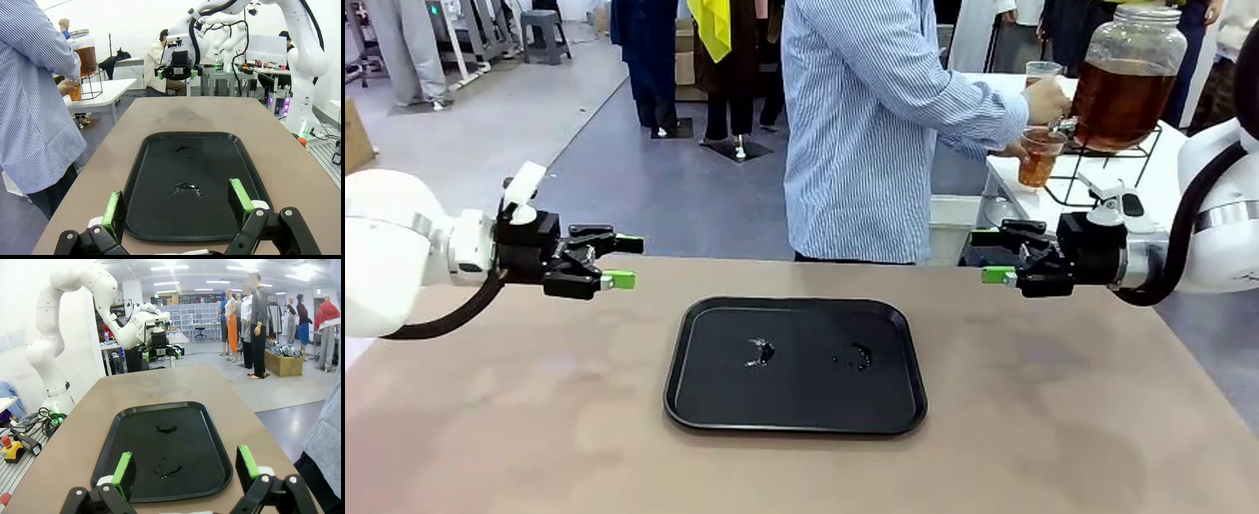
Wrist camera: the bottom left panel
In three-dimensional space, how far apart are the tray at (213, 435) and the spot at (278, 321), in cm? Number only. 469.3
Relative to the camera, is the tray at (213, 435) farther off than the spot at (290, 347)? No
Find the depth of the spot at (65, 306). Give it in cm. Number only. 163.1
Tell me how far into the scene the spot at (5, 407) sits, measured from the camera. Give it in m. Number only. 0.855
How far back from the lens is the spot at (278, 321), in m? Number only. 3.902
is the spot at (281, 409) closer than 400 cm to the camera Yes
